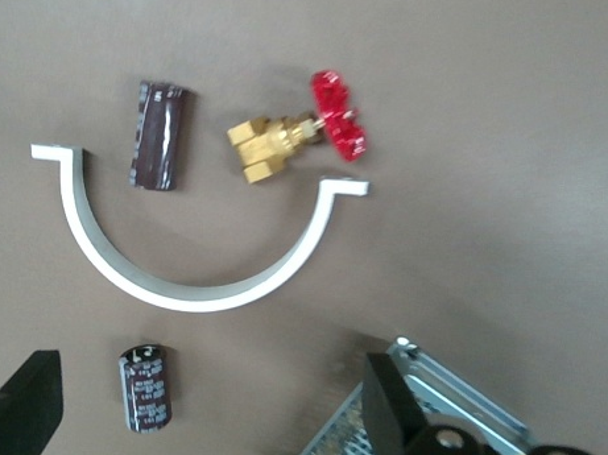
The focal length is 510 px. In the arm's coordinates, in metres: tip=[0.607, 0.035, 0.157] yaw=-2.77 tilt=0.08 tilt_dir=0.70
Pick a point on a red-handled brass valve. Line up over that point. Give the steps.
Red-handled brass valve: at (300, 135)
Spot straight below the gripper: (247, 255)
Offset right in the image ≈ 0.032 m
Offset up in the image ≈ 0.076 m
Image right, in the arm's axes = (cos(yaw), sin(yaw)) = (cos(-2.77), sin(-2.77)) = (-0.932, -0.363)
Image up, in the arm's axes = (-sin(yaw), cos(yaw)) = (0.363, -0.932)
Move = offset right × image right + offset up × image up = 0.032 × (-0.932, -0.363) + 0.076 × (0.363, -0.932) = (-0.002, -0.082) m
Target = tip + move = (0.607, 0.035) + (-0.002, -0.082) = (0.605, -0.047) m
Length of the move = √((-0.002)² + (-0.082)²) = 0.082 m
Already lined up (within 0.02 m)? 0.082 ≥ 0.02, so no
